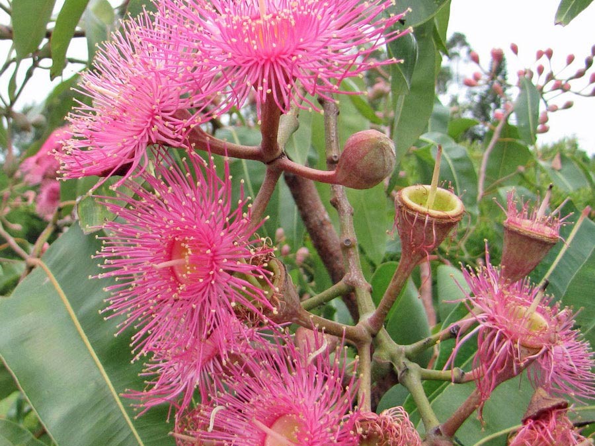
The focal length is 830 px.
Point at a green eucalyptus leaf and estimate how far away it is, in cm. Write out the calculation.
Pixel: (416, 96)
Edge pixels: (391, 187), (432, 24)
Span in pixels = sqrt((432 - 391)**2 + (187 - 24)**2) = 168 px
Actual span ~ 5.4 cm
Depth = focal length * actual span / span in pixels = 830 * 5.4 / 168 = 26.7 cm
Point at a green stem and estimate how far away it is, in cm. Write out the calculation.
Pixel: (391, 293)
Edge pixels: (372, 332), (410, 258)
Span in pixels = sqrt((410 - 372)**2 + (332 - 258)**2) = 83 px
Actual span ~ 2.2 cm
Depth = focal length * actual span / span in pixels = 830 * 2.2 / 83 = 22.0 cm
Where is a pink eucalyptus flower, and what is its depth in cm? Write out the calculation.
Pixel: (180, 256)
Edge pixels: (166, 153), (184, 349)
Span in pixels = sqrt((184 - 166)**2 + (349 - 153)**2) = 197 px
Actual span ~ 5.1 cm
Depth = focal length * actual span / span in pixels = 830 * 5.1 / 197 = 21.5 cm
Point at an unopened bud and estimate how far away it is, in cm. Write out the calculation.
Pixel: (365, 160)
Edge pixels: (342, 184), (387, 137)
Span in pixels = sqrt((387 - 342)**2 + (184 - 137)**2) = 65 px
Actual span ~ 1.6 cm
Depth = focal length * actual span / span in pixels = 830 * 1.6 / 65 = 20.4 cm
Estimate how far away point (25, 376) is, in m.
0.223
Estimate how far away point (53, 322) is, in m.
0.239
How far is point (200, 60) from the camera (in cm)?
20.4
